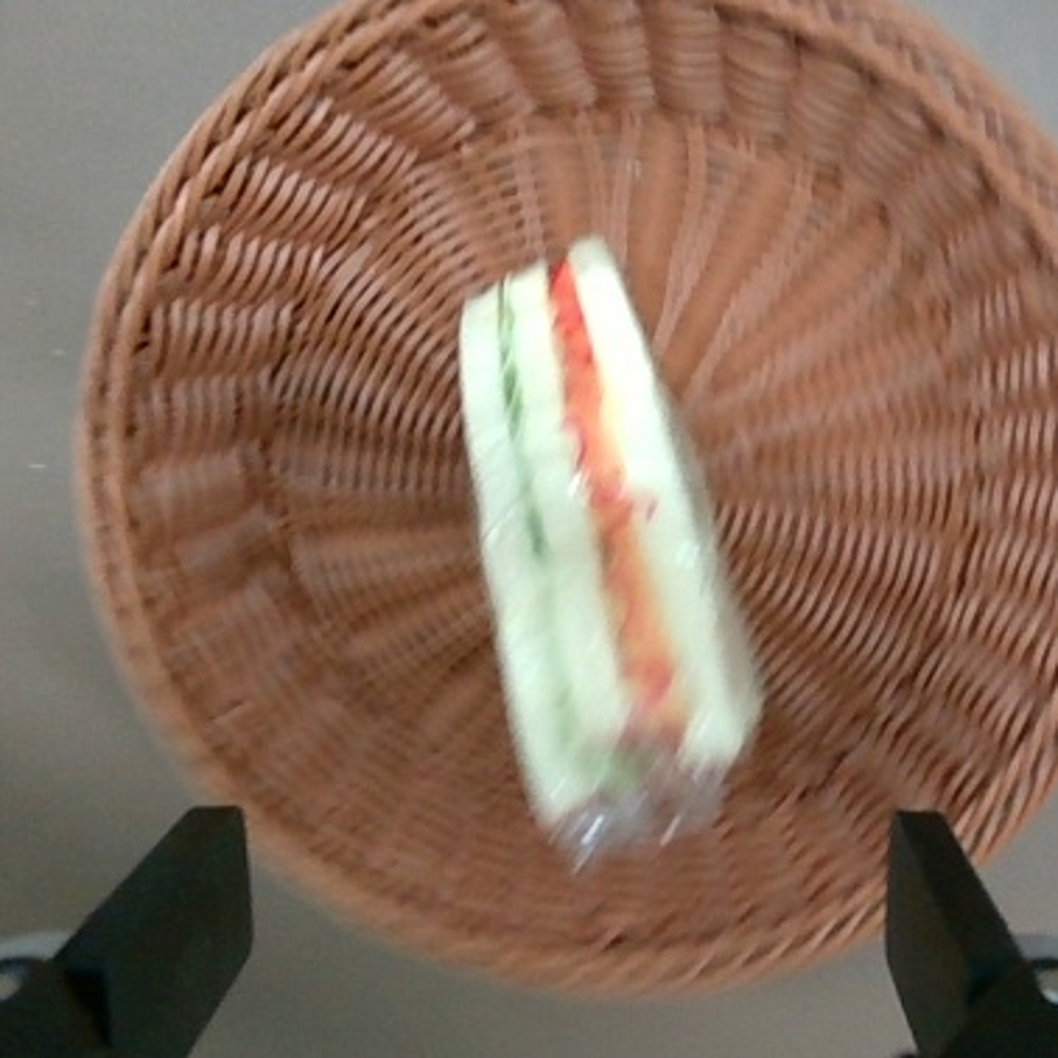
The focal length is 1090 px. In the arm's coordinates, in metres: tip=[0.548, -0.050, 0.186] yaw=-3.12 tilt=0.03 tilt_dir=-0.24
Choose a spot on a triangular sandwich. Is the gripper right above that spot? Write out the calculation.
Triangular sandwich: at (591, 549)
Spot straight below the gripper: (608, 673)
Error right in the picture: about -0.005 m
Error up in the picture: about 0.023 m
Picture right, in the arm's axes = (cos(yaw), sin(yaw)) = (cos(-3.12), sin(-3.12)) = (-1.000, -0.022)
Picture up, in the arm's axes = (-sin(yaw), cos(yaw)) = (0.022, -1.000)
Move = error right * picture right + error up * picture up = -0.005 * (-1.000, -0.022) + 0.023 * (0.022, -1.000) = (0.006, -0.023) m
Target = tip + move = (0.548, -0.050) + (0.006, -0.023) = (0.554, -0.073) m
Distance to move = sqrt(0.006^2 + (-0.023)^2) = 0.024 m
Lined up (within 0.02 m)? 0.024 >= 0.02, so no
